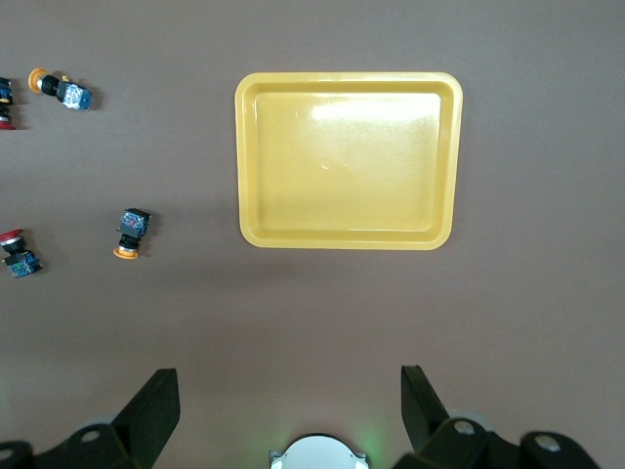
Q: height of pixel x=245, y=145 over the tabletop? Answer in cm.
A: 2.6
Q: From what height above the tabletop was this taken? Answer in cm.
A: 60.9
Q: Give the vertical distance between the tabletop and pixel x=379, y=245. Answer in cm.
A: 2.4
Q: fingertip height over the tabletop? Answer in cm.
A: 46.4
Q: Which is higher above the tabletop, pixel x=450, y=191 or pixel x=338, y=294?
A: pixel x=450, y=191
